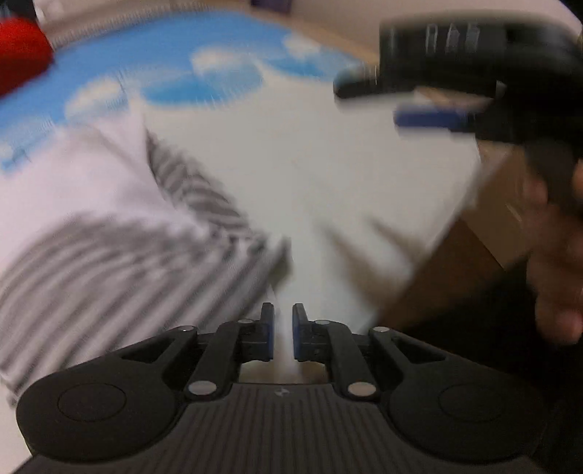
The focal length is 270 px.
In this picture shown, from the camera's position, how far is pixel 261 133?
36.7cm

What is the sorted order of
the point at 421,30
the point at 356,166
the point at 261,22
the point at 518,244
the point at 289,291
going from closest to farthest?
1. the point at 421,30
2. the point at 289,291
3. the point at 356,166
4. the point at 261,22
5. the point at 518,244

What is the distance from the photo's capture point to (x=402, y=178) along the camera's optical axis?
37.9 cm

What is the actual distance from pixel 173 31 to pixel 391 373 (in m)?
1.010

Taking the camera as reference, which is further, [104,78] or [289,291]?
[104,78]

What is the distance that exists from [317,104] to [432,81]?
0.396 meters

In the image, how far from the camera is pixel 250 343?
0.094 m

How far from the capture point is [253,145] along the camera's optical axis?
349 mm

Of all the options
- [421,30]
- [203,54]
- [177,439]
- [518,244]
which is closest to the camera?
[177,439]

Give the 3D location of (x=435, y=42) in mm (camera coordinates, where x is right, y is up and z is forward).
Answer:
(64, 86, 78)

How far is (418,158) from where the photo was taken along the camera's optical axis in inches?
16.81

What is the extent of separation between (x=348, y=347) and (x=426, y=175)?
0.417 meters

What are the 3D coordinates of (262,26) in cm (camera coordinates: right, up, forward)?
(-8.7, 78.3, 74.0)

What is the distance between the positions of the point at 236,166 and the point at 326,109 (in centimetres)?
23.5

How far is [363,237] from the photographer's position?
30.0 centimetres

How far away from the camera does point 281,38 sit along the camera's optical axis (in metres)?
0.673

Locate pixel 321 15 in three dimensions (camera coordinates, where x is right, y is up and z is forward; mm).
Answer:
(175, 1119, 969)

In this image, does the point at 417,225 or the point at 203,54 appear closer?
the point at 417,225

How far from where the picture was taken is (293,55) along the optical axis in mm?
590

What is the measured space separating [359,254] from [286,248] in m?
0.081

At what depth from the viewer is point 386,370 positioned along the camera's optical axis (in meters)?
0.073

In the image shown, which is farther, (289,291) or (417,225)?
(417,225)

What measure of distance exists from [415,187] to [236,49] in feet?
1.845
